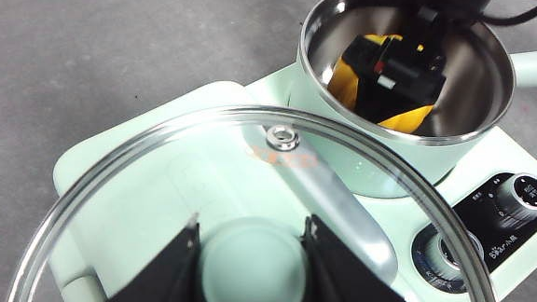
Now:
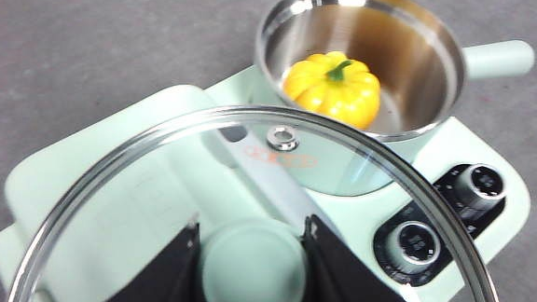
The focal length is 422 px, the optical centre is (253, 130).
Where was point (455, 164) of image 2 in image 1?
[497, 172]
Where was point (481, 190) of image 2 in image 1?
[524, 200]
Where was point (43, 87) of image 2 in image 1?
[84, 78]
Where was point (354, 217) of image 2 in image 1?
[394, 220]
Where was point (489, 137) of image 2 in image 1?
[528, 146]
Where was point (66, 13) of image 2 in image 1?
[106, 7]
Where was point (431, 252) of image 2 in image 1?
hidden
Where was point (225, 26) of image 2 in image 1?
[261, 25]
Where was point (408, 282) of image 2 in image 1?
[448, 289]
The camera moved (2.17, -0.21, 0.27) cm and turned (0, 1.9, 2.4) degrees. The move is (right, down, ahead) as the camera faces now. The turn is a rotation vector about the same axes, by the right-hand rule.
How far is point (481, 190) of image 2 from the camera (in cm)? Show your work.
Same point in image 1: (524, 200)
Lens distortion: small
Corrected for the turn = (524, 200) rotated by (0, -1.9, -2.4) degrees = (507, 188)
Parallax in x = 507 - 481 = 26 px
Pixels from centre = 507 - 253 = 254 px
Depth = (focal length * move right - pixels from centre * move ahead) / parallax = (422 * 2.17 - 254 * 0.27) / 26 = (915.74 - 68.58) / 26 = 847.16 / 26 = 32.6 cm
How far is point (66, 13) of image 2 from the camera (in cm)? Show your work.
Same point in image 1: (106, 7)
Lens distortion: small
Corrected for the turn = (106, 7) rotated by (0, -1.9, -2.4) degrees = (85, 12)
Parallax in x = 85 - 66 = 19 px
Pixels from centre = 85 - 253 = -168 px
Depth = (focal length * move right - pixels from centre * move ahead) / parallax = (422 * 2.17 - (-168) * 0.27) / 19 = (915.74 - (-45.36)) / 19 = 961.1 / 19 = 50.6 cm
